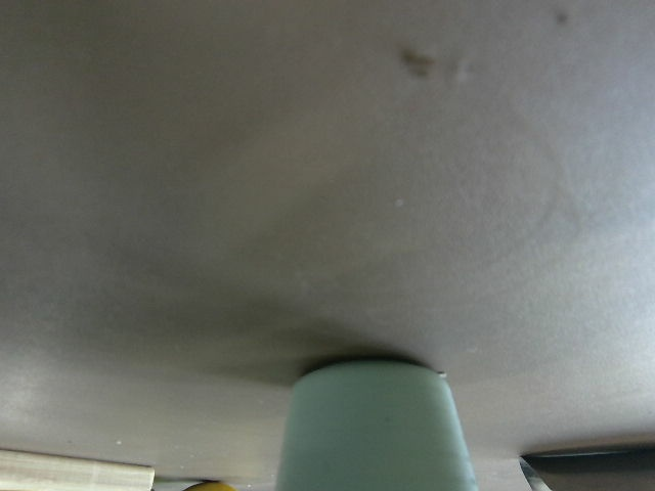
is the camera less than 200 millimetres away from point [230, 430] No
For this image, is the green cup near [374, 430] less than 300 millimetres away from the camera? Yes
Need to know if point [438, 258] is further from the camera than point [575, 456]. No
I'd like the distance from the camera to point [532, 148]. 74 millimetres
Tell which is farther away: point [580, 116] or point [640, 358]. Point [640, 358]
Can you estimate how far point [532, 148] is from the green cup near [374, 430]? 94 millimetres
